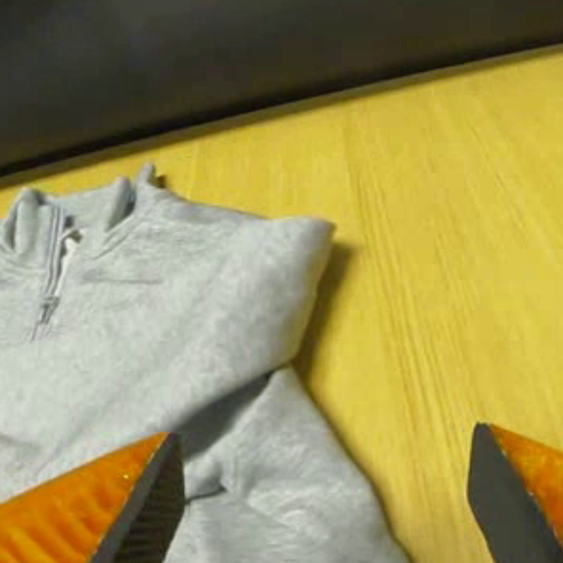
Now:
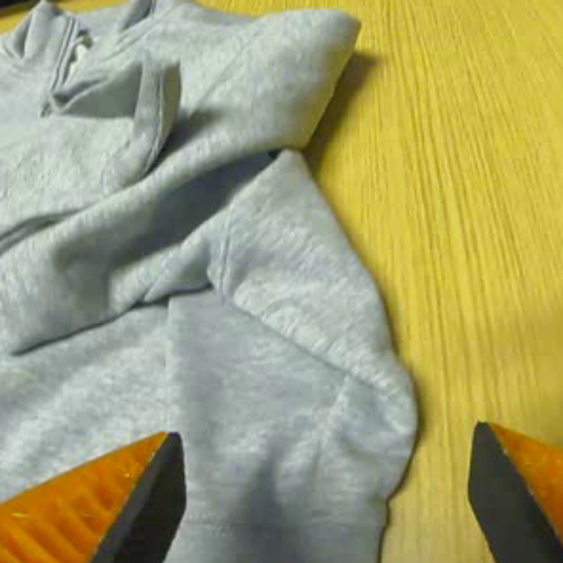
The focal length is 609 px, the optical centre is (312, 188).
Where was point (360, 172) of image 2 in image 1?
[347, 374]
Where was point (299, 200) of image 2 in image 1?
[294, 418]
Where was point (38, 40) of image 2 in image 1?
[28, 234]
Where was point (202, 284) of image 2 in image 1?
[217, 489]
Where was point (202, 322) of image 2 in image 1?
[222, 520]
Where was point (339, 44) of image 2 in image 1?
[317, 254]
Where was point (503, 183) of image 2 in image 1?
[476, 371]
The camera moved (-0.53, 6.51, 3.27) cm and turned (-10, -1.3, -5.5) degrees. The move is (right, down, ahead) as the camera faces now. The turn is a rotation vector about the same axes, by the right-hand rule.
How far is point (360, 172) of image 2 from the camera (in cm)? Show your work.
Same point in image 1: (347, 374)
Lens distortion: too large to triangulate
Depth by eye: about 30.1 cm
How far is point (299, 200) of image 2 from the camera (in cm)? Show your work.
Same point in image 1: (294, 418)
Lens distortion: too large to triangulate
Depth by eye: about 25.0 cm
